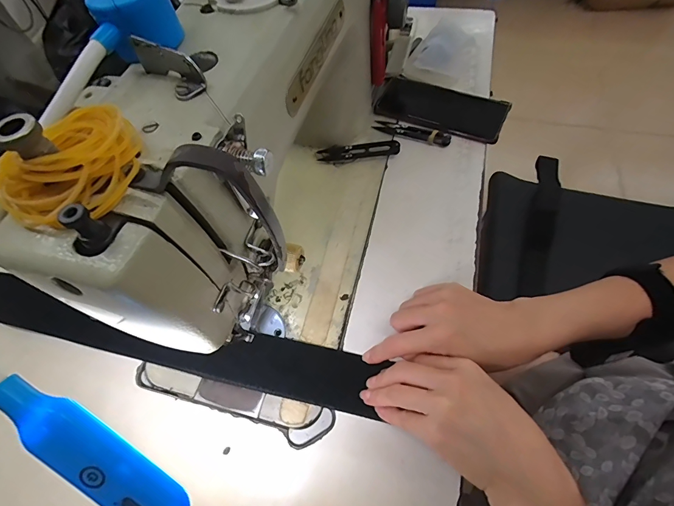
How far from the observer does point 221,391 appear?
0.324m

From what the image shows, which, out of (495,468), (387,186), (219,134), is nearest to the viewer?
(219,134)

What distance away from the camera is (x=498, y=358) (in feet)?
0.928

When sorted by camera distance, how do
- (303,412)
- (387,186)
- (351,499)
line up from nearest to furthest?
1. (351,499)
2. (303,412)
3. (387,186)

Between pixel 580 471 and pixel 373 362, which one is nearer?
pixel 373 362

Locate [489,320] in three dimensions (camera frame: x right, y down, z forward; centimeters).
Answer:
(12.5, 5.5, 29.1)

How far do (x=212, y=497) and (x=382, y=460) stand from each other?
0.138 m

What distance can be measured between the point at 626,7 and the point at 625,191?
3.565ft

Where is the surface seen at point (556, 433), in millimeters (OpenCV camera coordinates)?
(251, 207, 407)

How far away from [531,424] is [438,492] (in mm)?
96

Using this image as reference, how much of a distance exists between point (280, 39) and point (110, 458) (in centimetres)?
23.8

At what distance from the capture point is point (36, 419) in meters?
0.151

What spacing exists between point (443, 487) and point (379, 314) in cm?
14.8

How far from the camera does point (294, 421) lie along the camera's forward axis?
1.009 feet

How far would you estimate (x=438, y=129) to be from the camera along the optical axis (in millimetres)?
459

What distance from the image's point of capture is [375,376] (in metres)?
0.310

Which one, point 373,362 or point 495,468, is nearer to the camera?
point 495,468

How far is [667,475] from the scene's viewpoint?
33.0cm

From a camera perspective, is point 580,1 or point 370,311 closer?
point 370,311

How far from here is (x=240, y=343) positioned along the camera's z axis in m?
0.339

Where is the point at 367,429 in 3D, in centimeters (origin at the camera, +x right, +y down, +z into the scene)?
(2.6, 14.9, 30.2)

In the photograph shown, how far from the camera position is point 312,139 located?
0.446 metres

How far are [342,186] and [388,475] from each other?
0.985 feet
